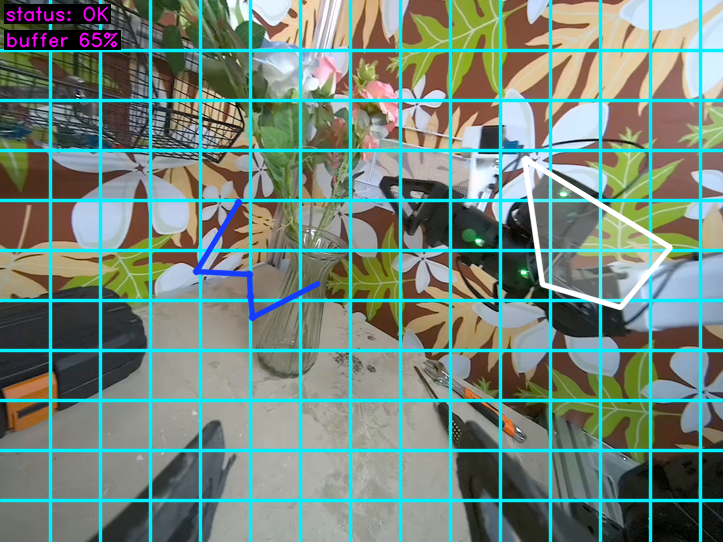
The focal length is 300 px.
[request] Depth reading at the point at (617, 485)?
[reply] about 54.0 centimeters
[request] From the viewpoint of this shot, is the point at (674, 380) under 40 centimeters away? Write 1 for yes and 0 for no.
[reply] 0
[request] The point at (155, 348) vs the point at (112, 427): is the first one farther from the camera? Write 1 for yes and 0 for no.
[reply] 1
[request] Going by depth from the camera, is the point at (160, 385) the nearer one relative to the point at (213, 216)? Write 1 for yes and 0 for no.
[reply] 1
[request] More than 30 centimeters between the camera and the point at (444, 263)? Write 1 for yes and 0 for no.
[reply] 1
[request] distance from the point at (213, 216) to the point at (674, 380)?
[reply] about 90.3 centimeters
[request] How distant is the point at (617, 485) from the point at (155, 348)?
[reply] about 77.7 centimeters
